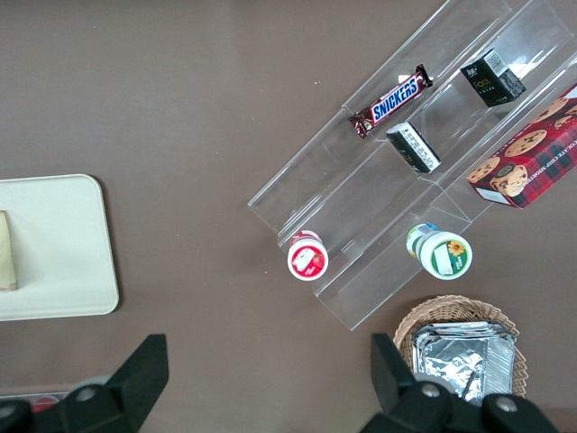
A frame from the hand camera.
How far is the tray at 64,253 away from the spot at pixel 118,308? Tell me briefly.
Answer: Estimated: 13.7 cm.
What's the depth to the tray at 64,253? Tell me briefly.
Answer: The camera is 64.8 cm from the tray at 64,253.
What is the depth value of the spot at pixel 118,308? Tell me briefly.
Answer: 66.4 cm.
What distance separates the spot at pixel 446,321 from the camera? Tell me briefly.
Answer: I'd estimate 62.6 cm.
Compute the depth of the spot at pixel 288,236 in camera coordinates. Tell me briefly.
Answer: That's 60.7 cm.
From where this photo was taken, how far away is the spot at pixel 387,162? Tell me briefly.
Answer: Somewhere near 60.8 cm.
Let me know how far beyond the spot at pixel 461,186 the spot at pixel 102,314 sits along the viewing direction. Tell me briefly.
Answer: Something like 9.6 cm.
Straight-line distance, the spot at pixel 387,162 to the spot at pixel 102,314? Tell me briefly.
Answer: Close to 58.4 cm.
